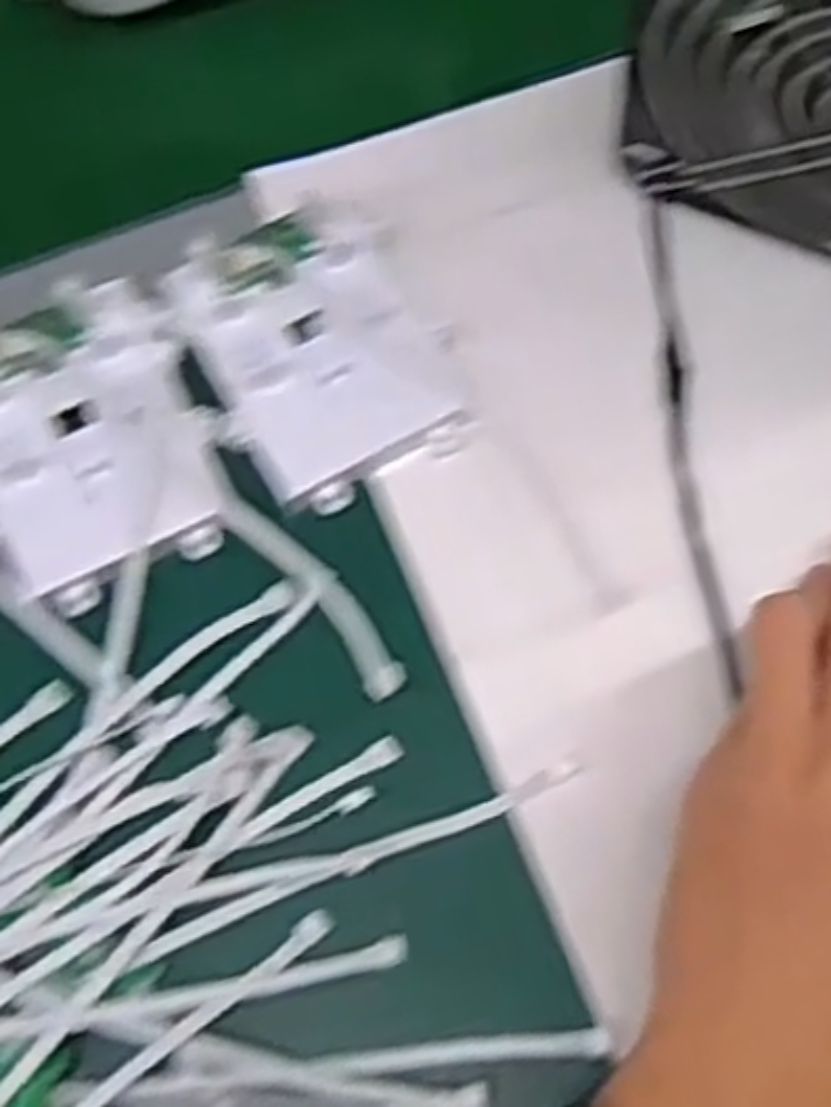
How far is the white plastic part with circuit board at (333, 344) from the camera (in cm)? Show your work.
Opposite edges: (200, 247), (353, 488)
Real size ≈ 8.4 cm
Size in pixels = √((353 − 200)² + (488 − 247)²) = 285 px
Focal length ≈ 1360 px
Depth = focal length × real size / size in pixels = 1360 × 8.4 / 285 = 40.1 cm
